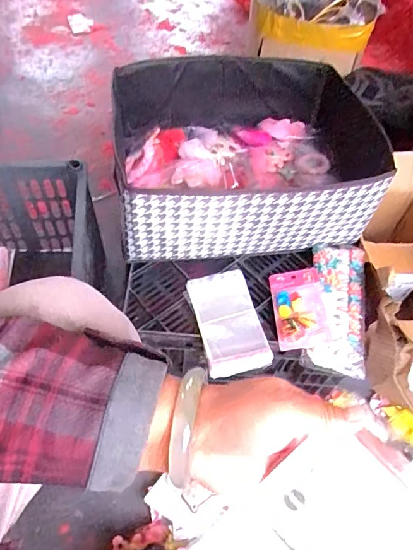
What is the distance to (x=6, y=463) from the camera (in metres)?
0.262

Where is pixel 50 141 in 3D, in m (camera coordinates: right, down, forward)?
(-0.453, -0.387, 1.248)

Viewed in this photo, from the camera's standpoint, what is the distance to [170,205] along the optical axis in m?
0.592

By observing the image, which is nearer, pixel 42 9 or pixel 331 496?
pixel 331 496

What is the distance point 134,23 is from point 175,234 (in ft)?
3.780

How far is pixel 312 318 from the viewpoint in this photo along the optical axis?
66.7cm

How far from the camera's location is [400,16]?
4.685 feet

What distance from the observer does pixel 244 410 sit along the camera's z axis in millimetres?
257

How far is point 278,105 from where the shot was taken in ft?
2.738

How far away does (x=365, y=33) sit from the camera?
110.9 cm

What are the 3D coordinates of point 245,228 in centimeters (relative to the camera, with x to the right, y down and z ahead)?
(6.0, -7.2, 66.2)

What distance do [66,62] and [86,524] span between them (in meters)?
1.333

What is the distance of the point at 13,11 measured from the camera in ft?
5.376

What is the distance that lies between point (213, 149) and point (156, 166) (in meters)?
0.109

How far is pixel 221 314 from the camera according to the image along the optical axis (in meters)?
0.691

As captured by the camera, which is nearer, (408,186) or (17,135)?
(408,186)

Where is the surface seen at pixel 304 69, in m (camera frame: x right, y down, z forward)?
(0.176, -0.371, 0.777)

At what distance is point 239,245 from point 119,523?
48.4 cm

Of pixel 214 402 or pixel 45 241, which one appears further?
pixel 45 241

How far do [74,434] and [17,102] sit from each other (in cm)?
131.7

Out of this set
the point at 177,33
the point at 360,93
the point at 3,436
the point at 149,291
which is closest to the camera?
the point at 3,436

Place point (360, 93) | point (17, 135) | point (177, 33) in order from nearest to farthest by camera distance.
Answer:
1. point (360, 93)
2. point (17, 135)
3. point (177, 33)

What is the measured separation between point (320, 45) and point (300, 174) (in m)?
0.548
